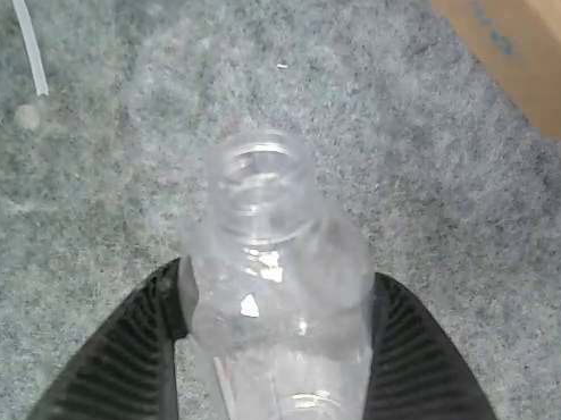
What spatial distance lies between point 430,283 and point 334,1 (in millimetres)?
101

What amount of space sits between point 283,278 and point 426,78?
0.084 m

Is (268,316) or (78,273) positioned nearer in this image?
(268,316)

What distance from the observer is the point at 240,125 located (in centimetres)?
16.6

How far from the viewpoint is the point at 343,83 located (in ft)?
0.538

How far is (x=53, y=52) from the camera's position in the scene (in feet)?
0.520

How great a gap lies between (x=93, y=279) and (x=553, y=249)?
0.161 meters

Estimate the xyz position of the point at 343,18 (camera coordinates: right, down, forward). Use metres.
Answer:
(0.020, -0.060, 0.159)

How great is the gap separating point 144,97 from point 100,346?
0.089 meters

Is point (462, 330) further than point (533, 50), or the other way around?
point (462, 330)

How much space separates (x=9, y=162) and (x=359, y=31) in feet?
0.393

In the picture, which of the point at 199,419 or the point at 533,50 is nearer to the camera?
the point at 533,50

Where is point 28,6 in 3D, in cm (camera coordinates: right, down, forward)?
(-7.6, -6.2, 15.5)

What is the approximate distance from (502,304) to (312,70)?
4.24 inches

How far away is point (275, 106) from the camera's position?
16.5 centimetres

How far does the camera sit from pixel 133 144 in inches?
6.57

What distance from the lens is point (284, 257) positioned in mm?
127

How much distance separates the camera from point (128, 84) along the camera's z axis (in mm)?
162

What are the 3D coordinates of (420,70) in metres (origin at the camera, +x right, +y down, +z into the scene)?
(0.045, -0.045, 0.164)

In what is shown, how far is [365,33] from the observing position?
16.0 centimetres

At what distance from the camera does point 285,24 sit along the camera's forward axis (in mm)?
159
